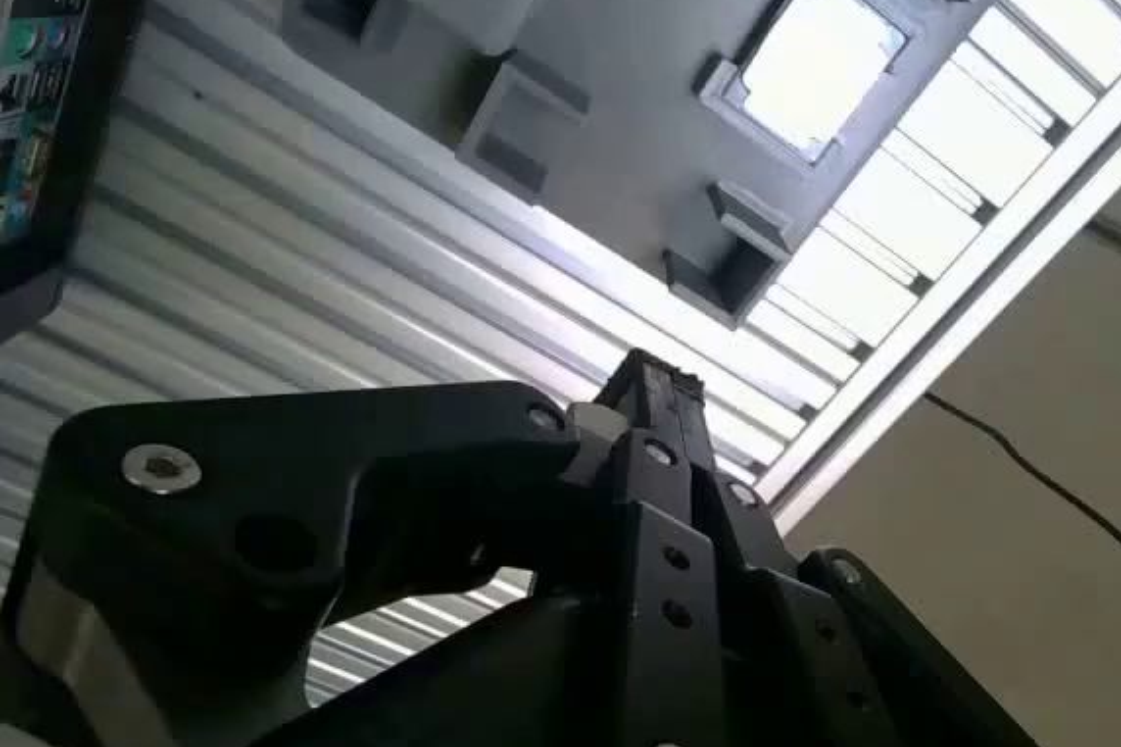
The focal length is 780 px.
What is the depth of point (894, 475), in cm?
141.5
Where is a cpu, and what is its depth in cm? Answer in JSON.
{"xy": [822, 63], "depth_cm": 28.1}
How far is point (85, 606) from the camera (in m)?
0.068
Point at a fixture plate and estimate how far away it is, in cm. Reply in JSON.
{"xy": [647, 36], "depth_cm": 28.9}
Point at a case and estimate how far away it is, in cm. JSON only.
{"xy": [40, 73], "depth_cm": 26.4}
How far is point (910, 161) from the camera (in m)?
0.321
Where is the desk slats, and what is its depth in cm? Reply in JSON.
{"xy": [296, 249], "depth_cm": 33.6}
